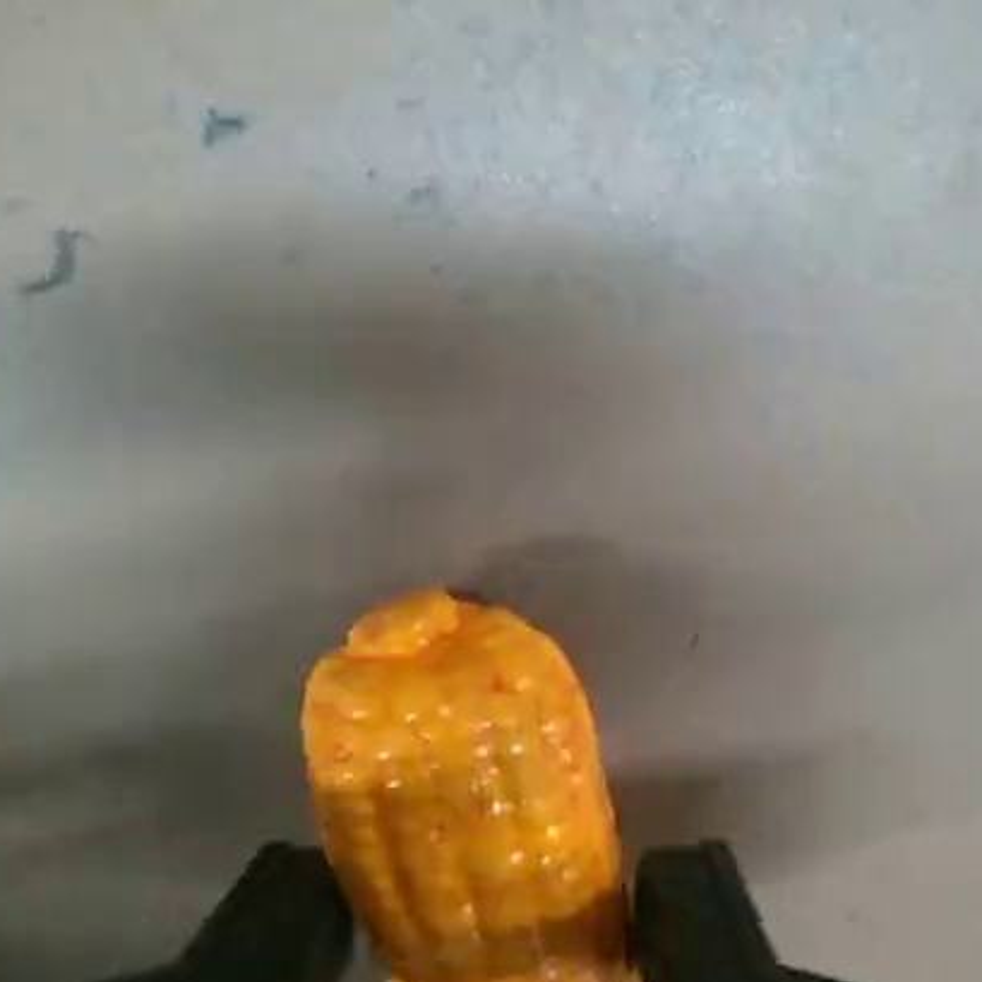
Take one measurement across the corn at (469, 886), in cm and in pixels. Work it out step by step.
True size ≈ 3.8 cm
Edge pixels: (356, 911), (619, 853)
Size in the image = √((619 - 356)² + (911 - 853)²) = 269 px
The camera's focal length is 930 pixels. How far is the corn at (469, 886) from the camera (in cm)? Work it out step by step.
Distance from the camera = focal length · true size / size in the image = 930 · 3.8 / 269 = 13.1 cm
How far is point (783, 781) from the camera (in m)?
0.178
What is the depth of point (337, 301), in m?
0.149
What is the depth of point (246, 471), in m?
0.157
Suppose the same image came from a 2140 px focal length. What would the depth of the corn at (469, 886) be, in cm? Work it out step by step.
Distance from the camera = focal length · true size / size in the image = 2140 · 3.8 / 269 = 30.2 cm
